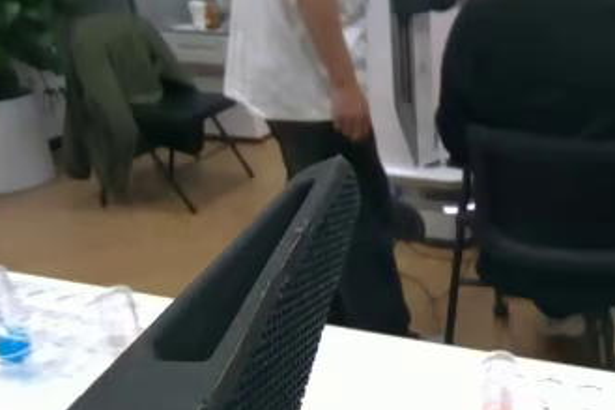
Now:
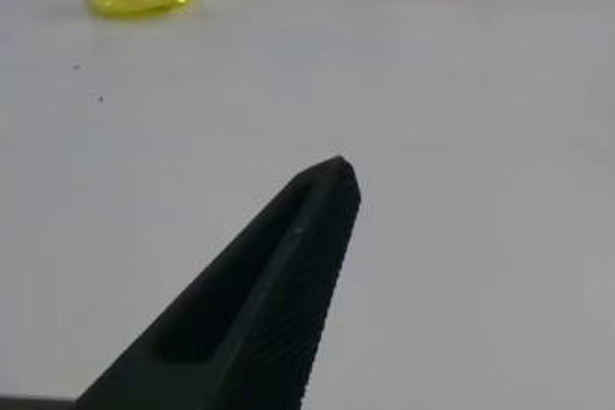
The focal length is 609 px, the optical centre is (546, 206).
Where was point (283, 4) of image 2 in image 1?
out of view
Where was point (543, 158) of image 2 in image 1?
out of view
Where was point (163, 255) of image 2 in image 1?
out of view
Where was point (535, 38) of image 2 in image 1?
out of view
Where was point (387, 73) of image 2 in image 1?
out of view
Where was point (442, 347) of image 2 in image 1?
out of view
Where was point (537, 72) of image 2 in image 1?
out of view
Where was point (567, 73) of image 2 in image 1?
out of view
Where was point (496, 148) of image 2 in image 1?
out of view
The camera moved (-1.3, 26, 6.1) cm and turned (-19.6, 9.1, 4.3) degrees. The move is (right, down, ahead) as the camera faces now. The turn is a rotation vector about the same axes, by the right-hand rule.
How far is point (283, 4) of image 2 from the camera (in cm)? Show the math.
Match in image 1: out of view, so can't triangulate
Estimated depth ≈ 45.5 cm
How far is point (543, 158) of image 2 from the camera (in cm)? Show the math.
Match in image 1: out of view, so can't triangulate
Estimated depth ≈ 34.5 cm
